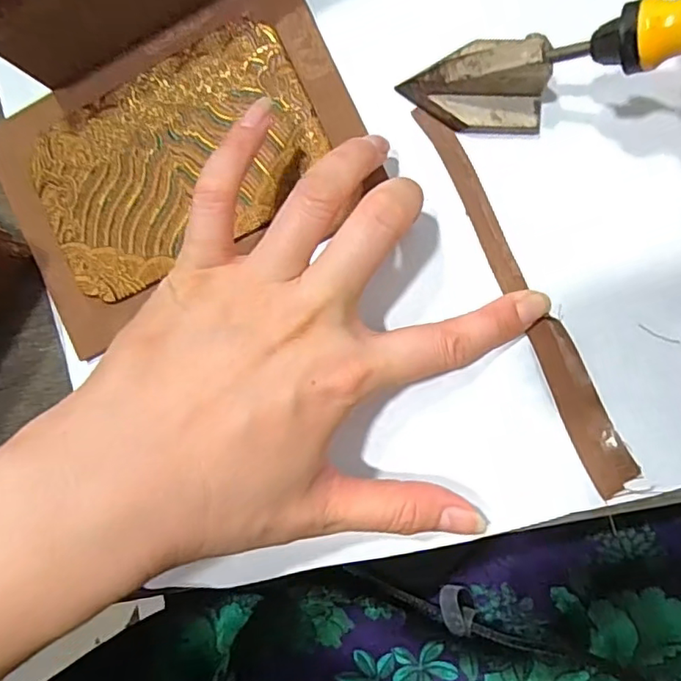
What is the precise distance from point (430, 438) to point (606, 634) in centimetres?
12.4

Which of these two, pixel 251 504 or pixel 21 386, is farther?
pixel 21 386

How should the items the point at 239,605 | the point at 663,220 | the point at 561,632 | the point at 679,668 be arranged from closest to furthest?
the point at 663,220, the point at 679,668, the point at 561,632, the point at 239,605

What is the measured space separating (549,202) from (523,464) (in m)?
0.106

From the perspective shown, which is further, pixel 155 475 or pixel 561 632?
pixel 561 632

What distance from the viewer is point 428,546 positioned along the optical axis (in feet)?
0.765

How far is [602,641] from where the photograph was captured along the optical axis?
0.845 feet

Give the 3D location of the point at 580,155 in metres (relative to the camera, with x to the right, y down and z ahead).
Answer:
(0.096, -0.074, 0.229)

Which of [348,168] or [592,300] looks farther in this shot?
[592,300]

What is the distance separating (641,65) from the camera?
0.596ft

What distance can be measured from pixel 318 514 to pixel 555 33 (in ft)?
0.662

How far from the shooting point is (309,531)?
0.197m

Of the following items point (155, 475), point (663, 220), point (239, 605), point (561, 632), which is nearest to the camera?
point (155, 475)

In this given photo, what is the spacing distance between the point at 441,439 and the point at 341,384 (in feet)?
0.226

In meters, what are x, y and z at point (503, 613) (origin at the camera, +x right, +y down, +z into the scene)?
(0.087, 0.146, 0.307)

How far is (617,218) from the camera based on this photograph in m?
0.226

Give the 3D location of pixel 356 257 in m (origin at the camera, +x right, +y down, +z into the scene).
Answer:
(0.005, -0.027, 0.189)

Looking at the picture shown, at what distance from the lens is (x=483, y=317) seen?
0.219m

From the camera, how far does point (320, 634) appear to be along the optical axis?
315 mm

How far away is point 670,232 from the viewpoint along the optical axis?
0.220m

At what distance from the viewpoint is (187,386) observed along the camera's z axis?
6.94 inches

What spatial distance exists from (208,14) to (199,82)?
0.098ft

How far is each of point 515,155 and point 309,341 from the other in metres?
0.119
